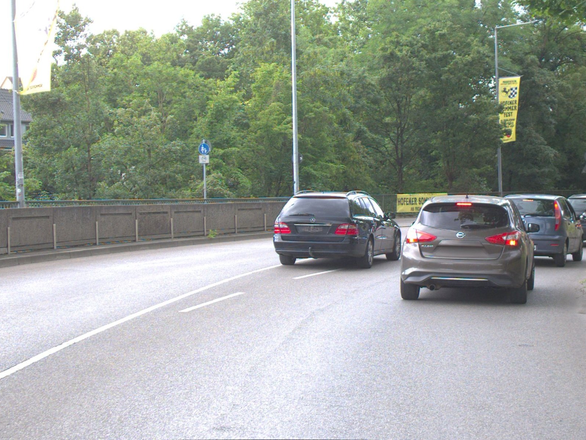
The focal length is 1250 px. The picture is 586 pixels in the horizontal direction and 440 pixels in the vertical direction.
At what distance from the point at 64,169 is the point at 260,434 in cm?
4501

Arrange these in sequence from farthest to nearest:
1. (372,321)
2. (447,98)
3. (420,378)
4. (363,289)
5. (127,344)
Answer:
(447,98) → (363,289) → (372,321) → (127,344) → (420,378)

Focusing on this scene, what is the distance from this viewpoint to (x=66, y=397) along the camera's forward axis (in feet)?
30.6

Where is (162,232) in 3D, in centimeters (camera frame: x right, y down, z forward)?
(-325, 31, 3135)

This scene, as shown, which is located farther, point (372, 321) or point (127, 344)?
point (372, 321)

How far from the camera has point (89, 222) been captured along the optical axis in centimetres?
2753

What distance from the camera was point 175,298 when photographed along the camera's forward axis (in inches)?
695

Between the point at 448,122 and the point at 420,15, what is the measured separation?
1001 cm

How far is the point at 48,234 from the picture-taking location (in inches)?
1008

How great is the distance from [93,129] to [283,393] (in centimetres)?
3678

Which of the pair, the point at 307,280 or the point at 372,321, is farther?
the point at 307,280

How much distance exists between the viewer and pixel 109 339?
504 inches

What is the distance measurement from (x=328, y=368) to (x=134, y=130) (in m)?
38.1

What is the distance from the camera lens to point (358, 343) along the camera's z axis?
1306 cm

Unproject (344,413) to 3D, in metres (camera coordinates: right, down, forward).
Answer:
(0.37, 1.37, 8.99)

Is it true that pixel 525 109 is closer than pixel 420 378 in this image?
No

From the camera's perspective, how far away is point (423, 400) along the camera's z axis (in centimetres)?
964

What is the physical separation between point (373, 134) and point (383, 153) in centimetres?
152

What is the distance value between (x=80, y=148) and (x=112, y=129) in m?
8.52

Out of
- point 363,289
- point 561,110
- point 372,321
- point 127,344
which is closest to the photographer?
point 127,344

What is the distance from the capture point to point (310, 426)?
8526 mm

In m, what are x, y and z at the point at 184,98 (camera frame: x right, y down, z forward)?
(-4.78, -5.33, 55.44)

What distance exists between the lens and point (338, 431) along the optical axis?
8.33m
